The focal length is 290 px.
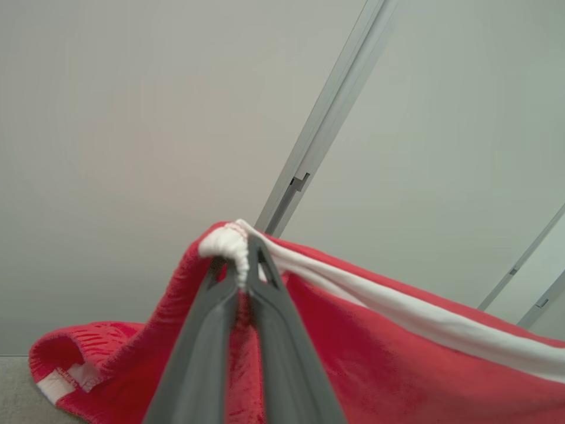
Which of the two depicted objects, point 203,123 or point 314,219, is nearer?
point 203,123

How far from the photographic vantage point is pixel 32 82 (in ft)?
0.84

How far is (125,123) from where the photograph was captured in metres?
0.32

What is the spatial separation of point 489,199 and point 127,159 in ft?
2.89

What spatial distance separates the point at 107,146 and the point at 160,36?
0.441 feet

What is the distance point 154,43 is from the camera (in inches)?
11.78

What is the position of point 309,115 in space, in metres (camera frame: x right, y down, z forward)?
(0.040, -0.144, 0.446)

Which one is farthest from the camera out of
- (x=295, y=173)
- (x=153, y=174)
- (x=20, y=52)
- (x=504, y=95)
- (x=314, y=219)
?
(x=504, y=95)

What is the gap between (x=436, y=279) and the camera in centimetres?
90.1

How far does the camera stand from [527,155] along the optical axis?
801 millimetres

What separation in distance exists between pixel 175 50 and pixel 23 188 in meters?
0.23

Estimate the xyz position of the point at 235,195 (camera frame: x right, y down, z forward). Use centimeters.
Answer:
(-7.1, -2.5, 43.8)

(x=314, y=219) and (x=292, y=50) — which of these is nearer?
(x=292, y=50)

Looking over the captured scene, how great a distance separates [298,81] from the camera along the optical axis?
40.8 cm

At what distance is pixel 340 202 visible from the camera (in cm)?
56.2

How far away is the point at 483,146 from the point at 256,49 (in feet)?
1.90

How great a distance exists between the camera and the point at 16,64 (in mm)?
245
